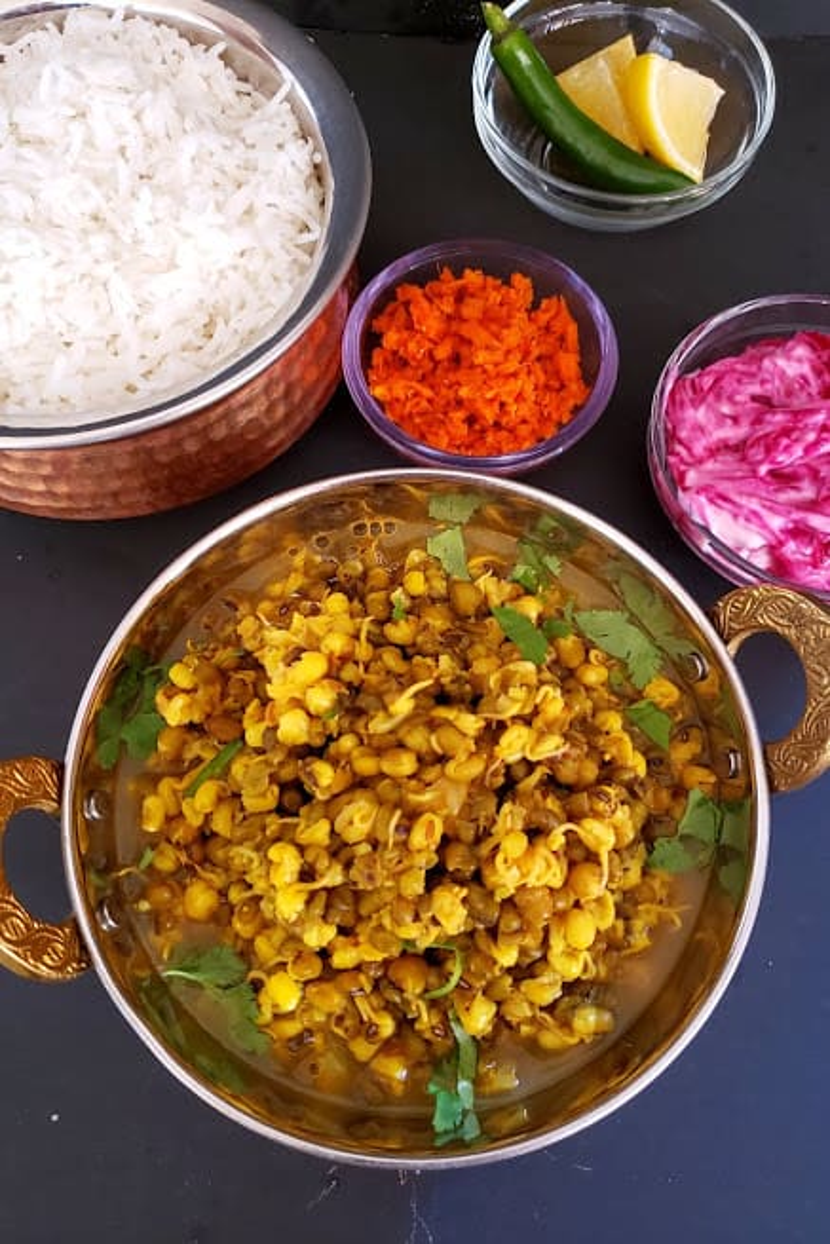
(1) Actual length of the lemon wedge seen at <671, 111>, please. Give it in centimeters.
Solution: 4.7 centimetres
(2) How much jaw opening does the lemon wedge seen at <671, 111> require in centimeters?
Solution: 3.1 centimetres
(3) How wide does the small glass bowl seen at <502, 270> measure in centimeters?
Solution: 8.9 centimetres
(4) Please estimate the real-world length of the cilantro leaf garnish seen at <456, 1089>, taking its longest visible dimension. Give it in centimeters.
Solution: 3.4 centimetres
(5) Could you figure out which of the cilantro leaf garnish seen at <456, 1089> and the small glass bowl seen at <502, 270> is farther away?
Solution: the small glass bowl
